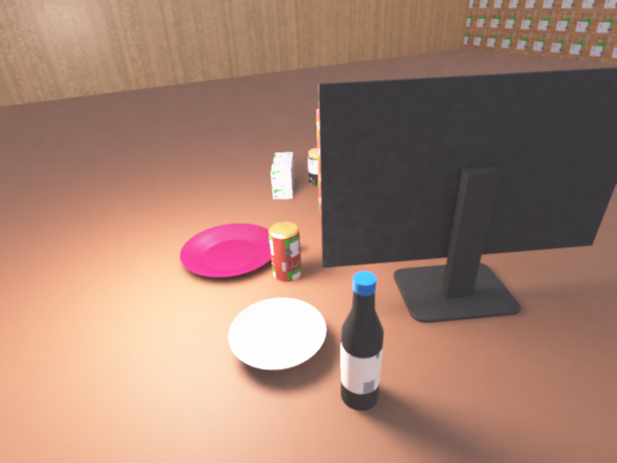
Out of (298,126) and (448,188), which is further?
(298,126)

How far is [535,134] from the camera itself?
670 mm

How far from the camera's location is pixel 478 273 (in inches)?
34.32

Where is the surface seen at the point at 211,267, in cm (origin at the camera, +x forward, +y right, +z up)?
(93.9, -22.9, -8.5)

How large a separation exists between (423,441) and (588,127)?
0.58 meters

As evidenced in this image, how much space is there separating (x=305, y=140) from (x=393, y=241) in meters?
1.10

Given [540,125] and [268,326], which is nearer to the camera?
[540,125]

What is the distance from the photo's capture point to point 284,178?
1.22m

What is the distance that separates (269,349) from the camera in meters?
0.71

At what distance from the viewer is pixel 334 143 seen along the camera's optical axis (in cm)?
64.5

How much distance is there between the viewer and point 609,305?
78.6cm

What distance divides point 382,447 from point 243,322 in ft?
1.06

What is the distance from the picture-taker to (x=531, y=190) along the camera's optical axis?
72.5 centimetres

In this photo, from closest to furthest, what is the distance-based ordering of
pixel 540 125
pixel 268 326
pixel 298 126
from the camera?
pixel 540 125
pixel 268 326
pixel 298 126

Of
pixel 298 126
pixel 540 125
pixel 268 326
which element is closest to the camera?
pixel 540 125

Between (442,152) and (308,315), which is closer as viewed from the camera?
(442,152)

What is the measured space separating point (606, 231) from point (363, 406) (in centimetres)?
84.1

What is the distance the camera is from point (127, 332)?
0.77 metres

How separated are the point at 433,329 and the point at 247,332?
0.35 metres

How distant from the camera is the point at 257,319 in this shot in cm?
76.4

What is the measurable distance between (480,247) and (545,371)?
0.760 feet

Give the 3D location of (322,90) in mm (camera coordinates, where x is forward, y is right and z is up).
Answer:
(602, 22, 214)

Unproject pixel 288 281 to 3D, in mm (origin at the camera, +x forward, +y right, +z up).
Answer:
(881, -45, -110)
